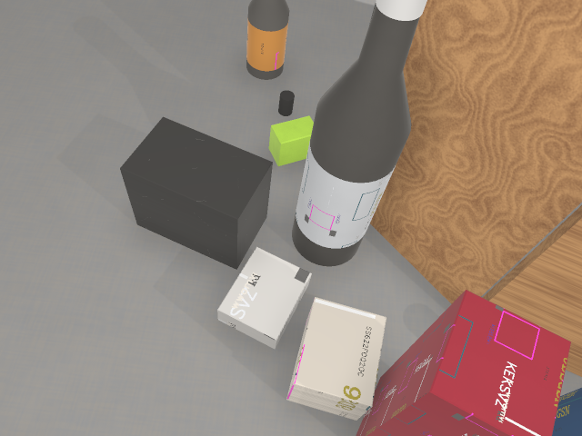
Prompt: Could you tell me how far apart the box at (x=198, y=191) and pixel (x=386, y=415) really are (mm)?
Response: 239 mm

Prompt: Could you tell me how far apart pixel (x=235, y=325) and the cap at (x=285, y=103) really are (mm)?
Response: 289 mm

Prompt: Could you tell me how far apart pixel (x=555, y=313) and pixel (x=542, y=230) really are (mm)?
Response: 96 mm

Prompt: Could you tell me how far apart pixel (x=392, y=347) and pixel (x=455, y=100) really are (mm)?
Response: 244 mm

Prompt: How far away from the viewer does the cap at (x=285, y=103) sit (mm)?
Response: 614 mm

Prompt: depth from camera for the box at (x=198, y=191)
[mm]
Response: 439 mm

Prompt: distance from camera to pixel (x=555, y=313) (mm)?
Response: 424 mm

Prompt: Along the viewing direction, how far away is pixel (x=392, y=347) (mm)?
Response: 484 mm

